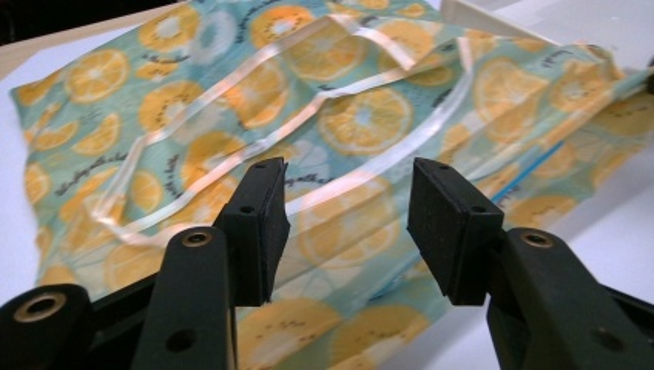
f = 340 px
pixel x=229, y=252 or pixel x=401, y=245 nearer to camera pixel x=229, y=252
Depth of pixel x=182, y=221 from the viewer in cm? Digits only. 18.3
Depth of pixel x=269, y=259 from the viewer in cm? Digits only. 8.3
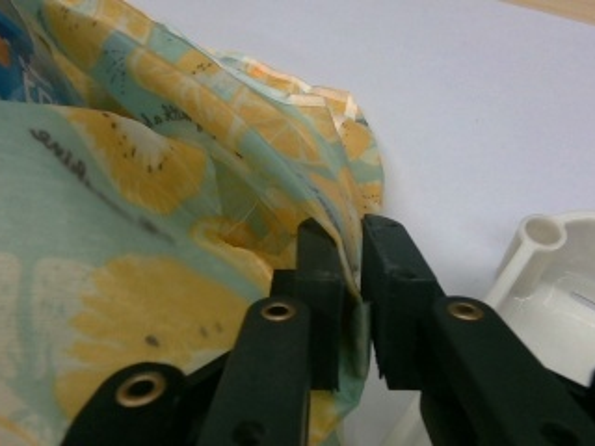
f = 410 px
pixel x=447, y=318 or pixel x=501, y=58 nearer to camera pixel x=447, y=318
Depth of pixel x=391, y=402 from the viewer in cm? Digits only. 15.7
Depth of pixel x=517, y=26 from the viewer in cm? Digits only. 29.8
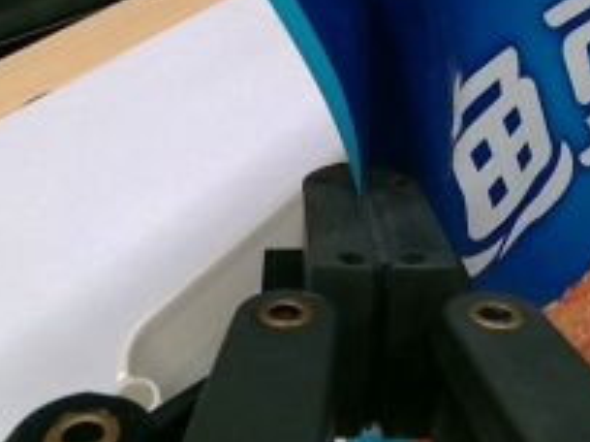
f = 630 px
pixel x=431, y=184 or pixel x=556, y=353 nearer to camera pixel x=556, y=353
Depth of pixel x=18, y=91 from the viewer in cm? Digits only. 42.6
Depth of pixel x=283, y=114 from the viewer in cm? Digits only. 37.5
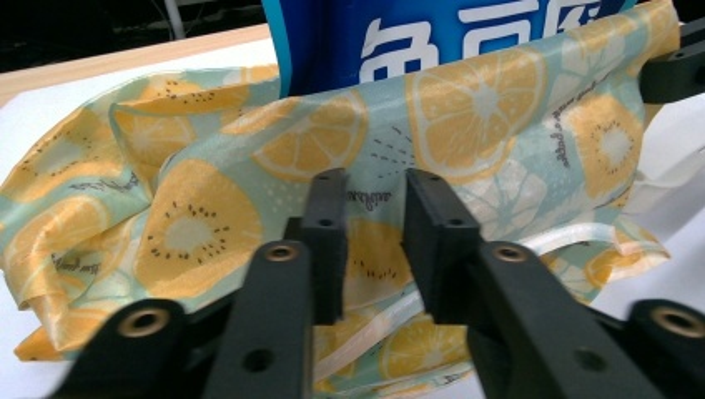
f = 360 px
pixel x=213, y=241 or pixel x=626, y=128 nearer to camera pixel x=213, y=241
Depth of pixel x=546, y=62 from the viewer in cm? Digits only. 13.4
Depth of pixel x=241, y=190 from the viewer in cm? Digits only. 10.5
